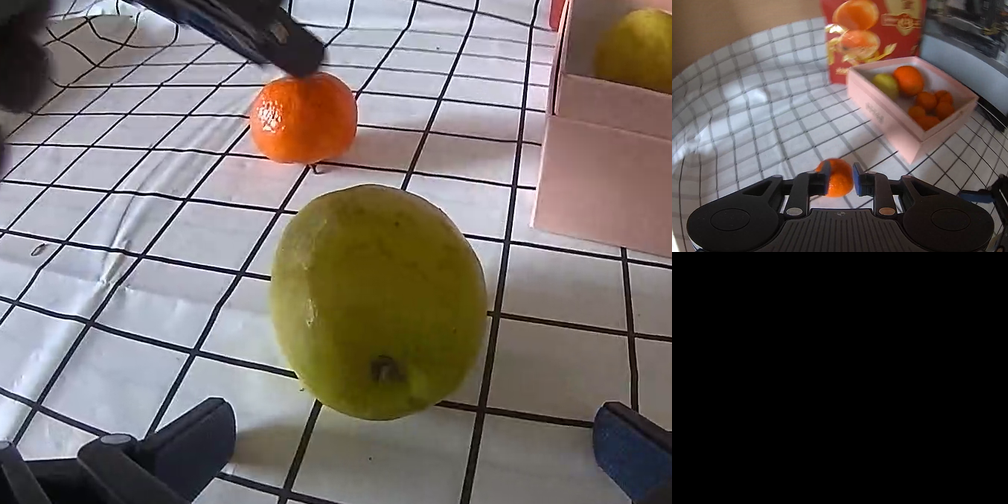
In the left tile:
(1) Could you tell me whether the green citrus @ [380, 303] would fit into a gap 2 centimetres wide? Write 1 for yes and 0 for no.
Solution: 0
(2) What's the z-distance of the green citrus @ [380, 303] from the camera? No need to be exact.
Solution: around 12 centimetres
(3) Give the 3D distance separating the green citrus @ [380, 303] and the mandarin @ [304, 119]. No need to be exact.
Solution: around 13 centimetres
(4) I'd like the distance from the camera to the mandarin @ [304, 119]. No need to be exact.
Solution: around 22 centimetres
